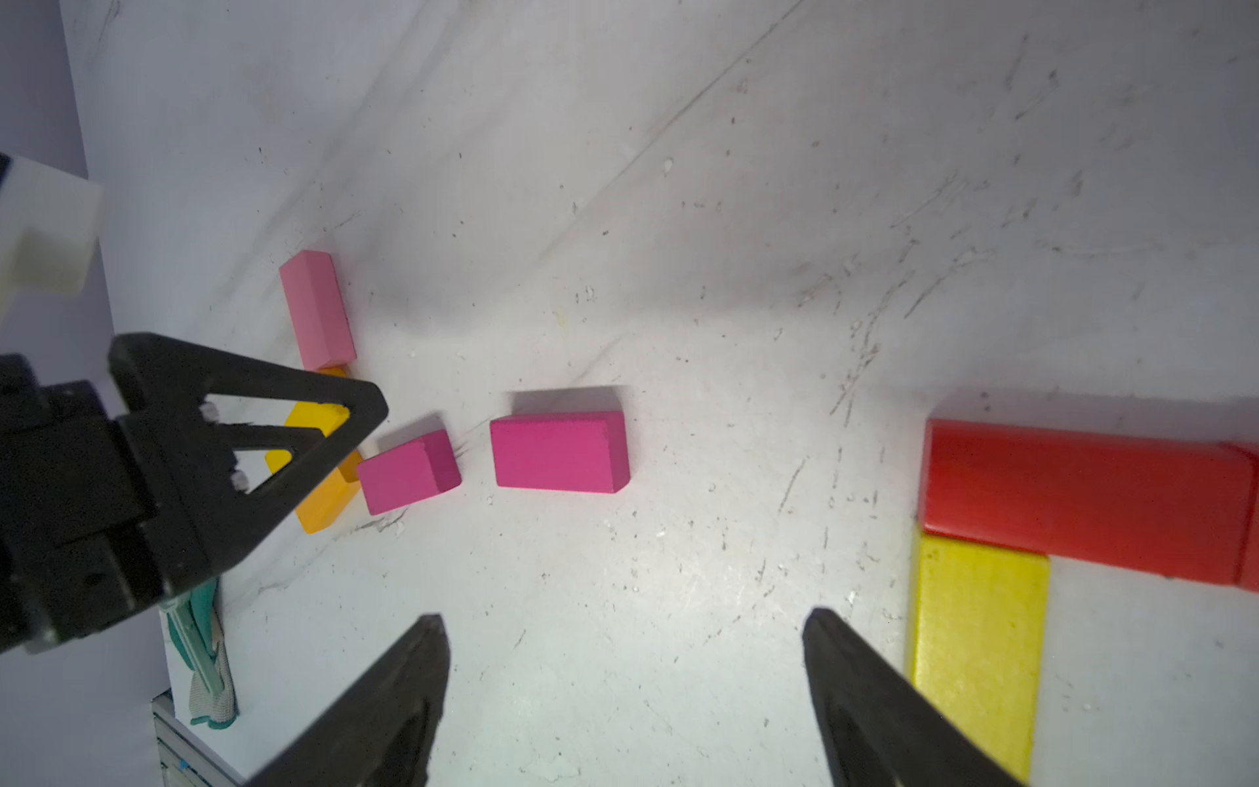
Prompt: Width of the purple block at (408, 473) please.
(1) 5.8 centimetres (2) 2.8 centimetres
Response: (2) 2.8 centimetres

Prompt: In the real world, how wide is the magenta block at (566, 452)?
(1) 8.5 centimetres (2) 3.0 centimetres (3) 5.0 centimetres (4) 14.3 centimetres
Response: (2) 3.0 centimetres

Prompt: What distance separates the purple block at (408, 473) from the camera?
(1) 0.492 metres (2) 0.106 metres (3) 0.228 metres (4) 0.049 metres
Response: (3) 0.228 metres

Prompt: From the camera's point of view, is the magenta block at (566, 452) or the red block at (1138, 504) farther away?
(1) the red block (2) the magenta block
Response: (2) the magenta block

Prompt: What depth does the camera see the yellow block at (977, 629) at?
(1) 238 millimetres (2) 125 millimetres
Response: (2) 125 millimetres

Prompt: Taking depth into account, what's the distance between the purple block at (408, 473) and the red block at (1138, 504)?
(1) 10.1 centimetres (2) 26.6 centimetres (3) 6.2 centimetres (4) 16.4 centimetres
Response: (2) 26.6 centimetres

